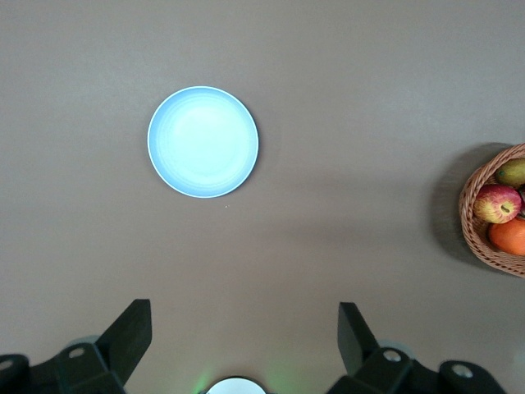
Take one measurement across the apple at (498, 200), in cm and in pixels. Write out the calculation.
True span: about 7.0 cm
Endpoints: (493, 223), (502, 185)
Span in the image = sqrt((502 - 493)^2 + (223 - 185)^2) = 39 px
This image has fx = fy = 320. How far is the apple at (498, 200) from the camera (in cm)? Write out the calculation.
Distance = focal length * true span / span in the image = 320 * 7.0 / 39 = 57.4 cm
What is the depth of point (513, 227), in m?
0.57
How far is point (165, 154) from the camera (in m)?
0.58
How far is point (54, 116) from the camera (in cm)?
57.3
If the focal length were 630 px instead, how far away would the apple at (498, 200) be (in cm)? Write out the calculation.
Distance = focal length * true span / span in the image = 630 * 7.0 / 39 = 113.1 cm
